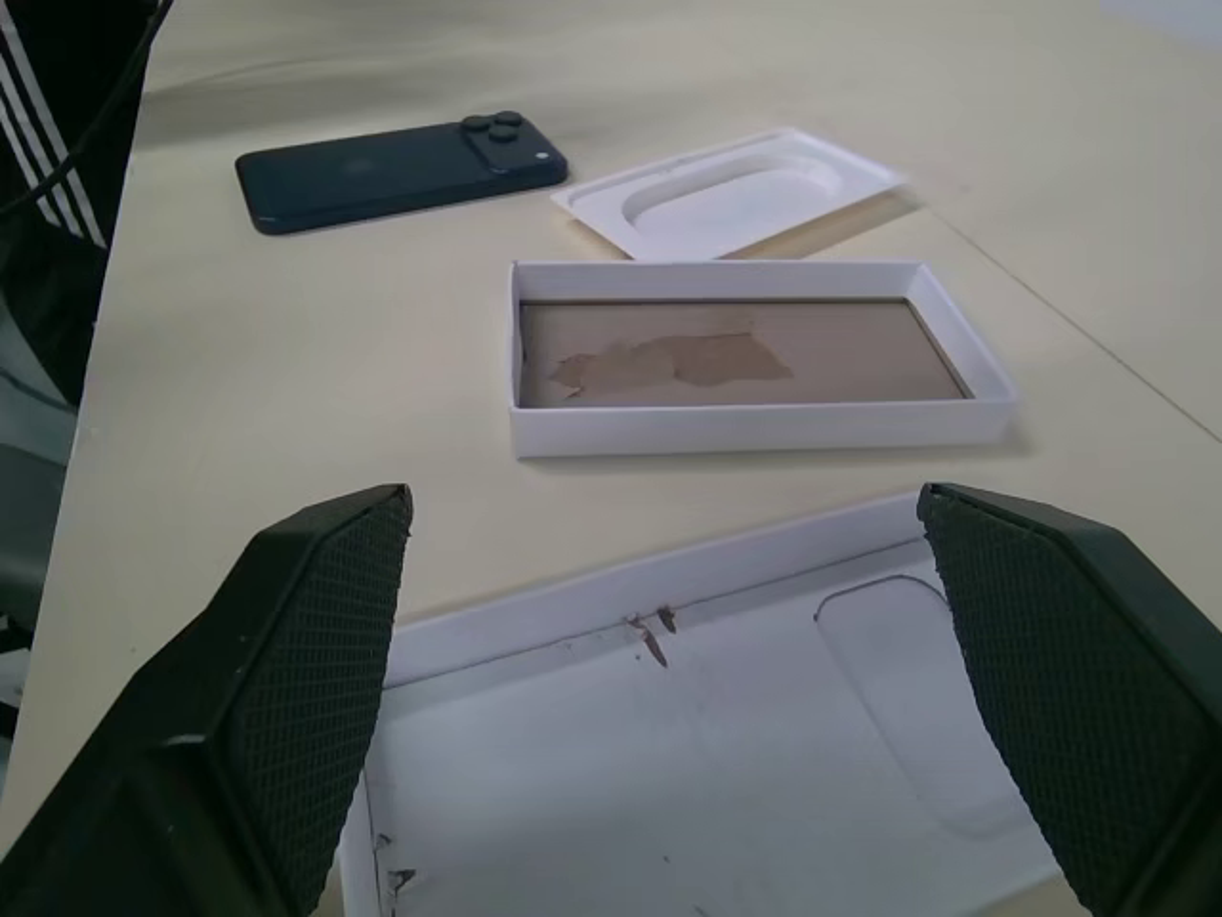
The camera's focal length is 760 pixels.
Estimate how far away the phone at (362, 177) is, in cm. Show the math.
Physical span ≈ 15.5 cm
Edges: (244, 197), (553, 146)
Span in the image = √((553 − 244)² + (197 − 146)²) = 313 px
Distance = focal length × physical span / span in the image = 760 × 15.5 / 313 = 37.6 cm
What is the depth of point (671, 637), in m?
0.202
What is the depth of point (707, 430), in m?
0.248
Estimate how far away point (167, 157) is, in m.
0.412
